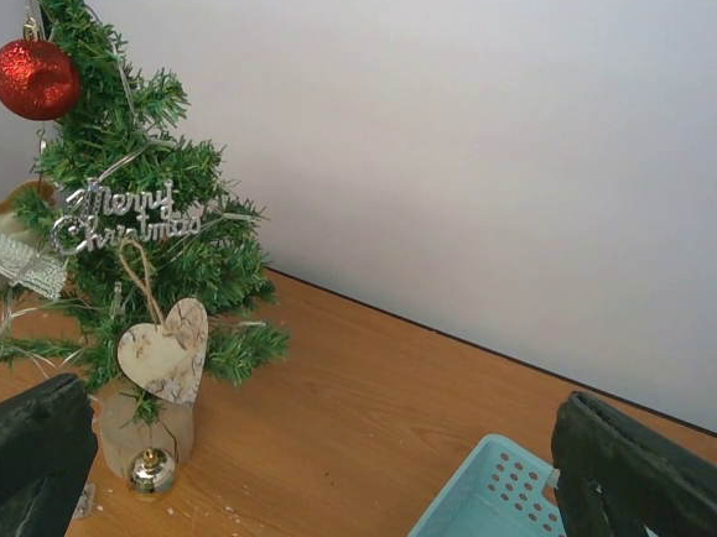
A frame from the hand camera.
(1) Turn this picture through a half turn: is the tree then on the left or right of it?
Solution: right
(2) Say someone nudges the tree straight away from the middle of the picture. Would it slide right or left?
Solution: left
